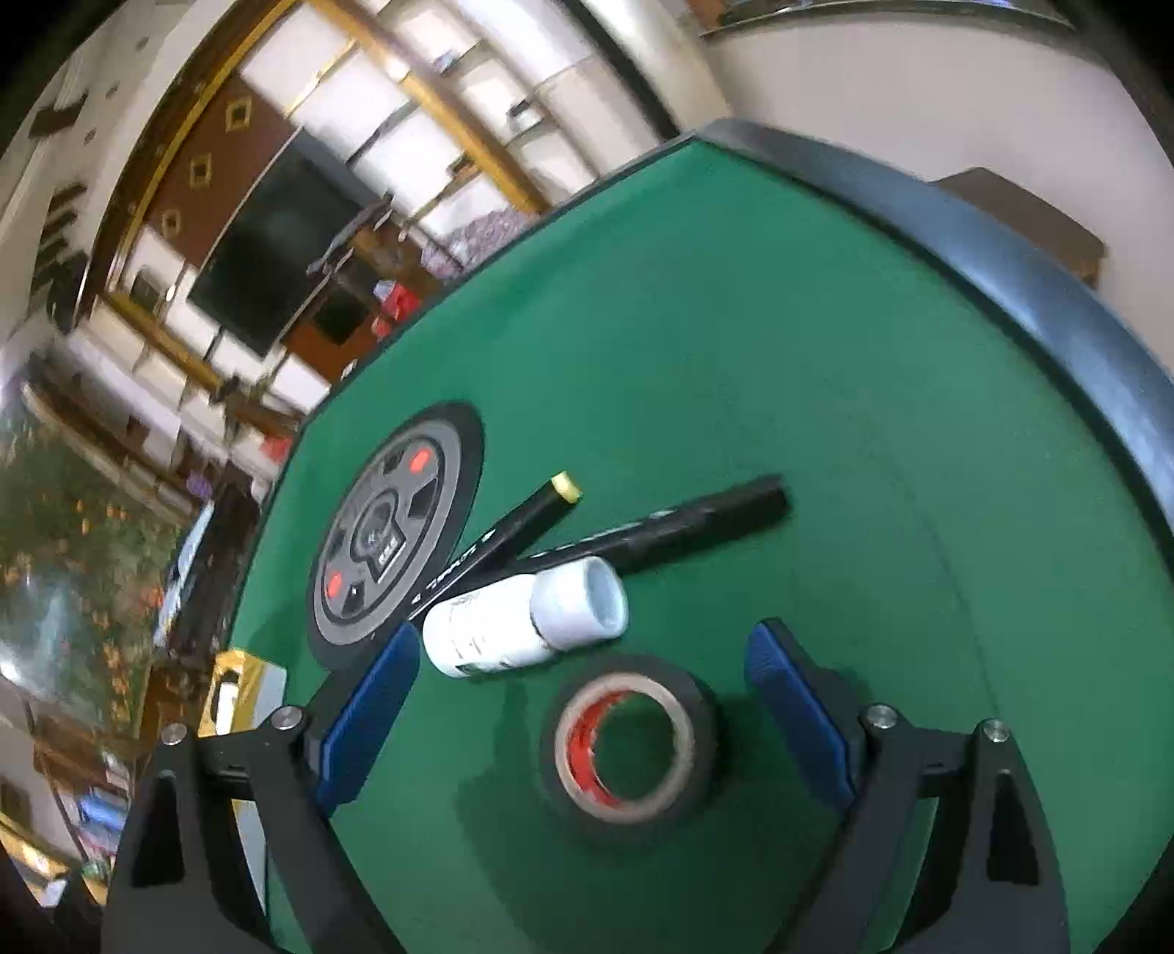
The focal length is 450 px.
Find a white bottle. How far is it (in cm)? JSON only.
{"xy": [511, 624], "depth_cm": 15.3}
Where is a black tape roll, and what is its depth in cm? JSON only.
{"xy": [596, 813], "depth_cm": 11.2}
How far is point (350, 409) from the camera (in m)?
0.566
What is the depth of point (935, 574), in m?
0.105
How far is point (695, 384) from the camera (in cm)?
20.7
